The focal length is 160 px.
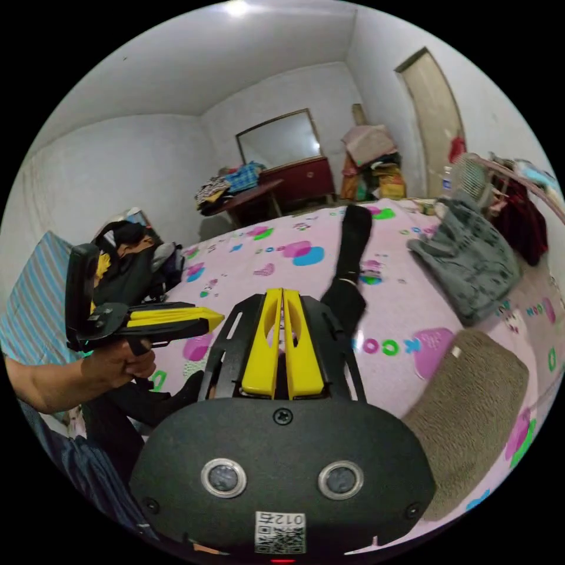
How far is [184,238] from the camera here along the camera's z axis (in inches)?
96.30

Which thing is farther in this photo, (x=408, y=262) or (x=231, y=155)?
(x=231, y=155)

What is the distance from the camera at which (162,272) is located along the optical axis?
893mm

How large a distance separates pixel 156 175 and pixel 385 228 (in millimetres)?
3164

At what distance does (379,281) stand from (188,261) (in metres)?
1.269

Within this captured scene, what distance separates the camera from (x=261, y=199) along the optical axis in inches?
88.21

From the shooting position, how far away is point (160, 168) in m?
1.847

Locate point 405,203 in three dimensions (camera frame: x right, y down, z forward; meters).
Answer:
(0.704, -0.489, 0.724)

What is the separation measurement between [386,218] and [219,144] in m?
4.049

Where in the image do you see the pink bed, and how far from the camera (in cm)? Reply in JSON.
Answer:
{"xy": [306, 247], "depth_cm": 70.9}

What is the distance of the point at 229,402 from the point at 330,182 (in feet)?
11.331

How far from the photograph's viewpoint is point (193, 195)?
2.515m

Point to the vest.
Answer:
[470,400]

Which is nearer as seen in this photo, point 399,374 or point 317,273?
point 399,374

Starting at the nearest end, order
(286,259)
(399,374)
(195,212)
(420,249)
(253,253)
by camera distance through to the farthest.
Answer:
1. (399,374)
2. (420,249)
3. (286,259)
4. (253,253)
5. (195,212)

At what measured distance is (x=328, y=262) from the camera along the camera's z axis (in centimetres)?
59.1

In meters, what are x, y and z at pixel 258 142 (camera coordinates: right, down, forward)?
(-0.542, -3.147, 2.720)

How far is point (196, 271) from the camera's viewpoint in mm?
947

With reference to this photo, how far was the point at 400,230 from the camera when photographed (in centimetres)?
58.7
